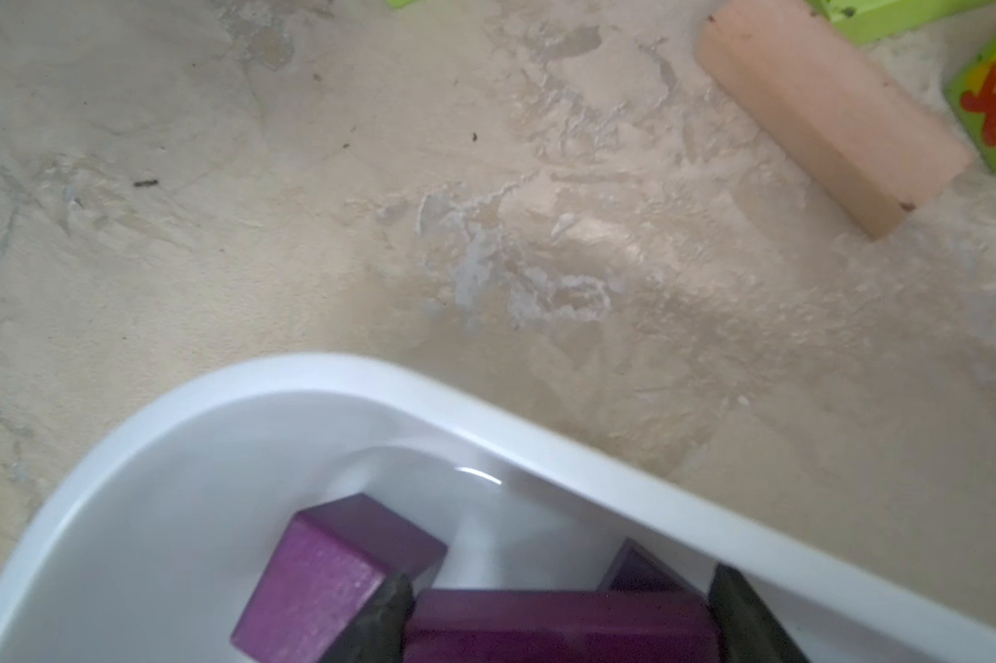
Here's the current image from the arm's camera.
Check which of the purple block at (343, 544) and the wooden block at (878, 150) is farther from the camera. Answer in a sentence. Looking at the purple block at (343, 544) and the wooden block at (878, 150), the one further back is the wooden block.
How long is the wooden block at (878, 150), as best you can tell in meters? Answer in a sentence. A ruler laid along the wooden block at (878, 150) would read about 0.074 m.
